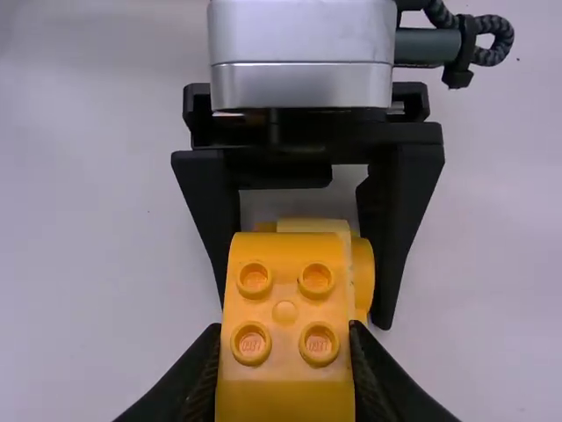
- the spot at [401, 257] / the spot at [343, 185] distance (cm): 8.0
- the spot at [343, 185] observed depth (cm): 21.0
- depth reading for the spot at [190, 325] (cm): 15.9
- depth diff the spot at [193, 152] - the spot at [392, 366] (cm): 6.3
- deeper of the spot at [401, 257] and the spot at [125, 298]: spot at [125, 298]
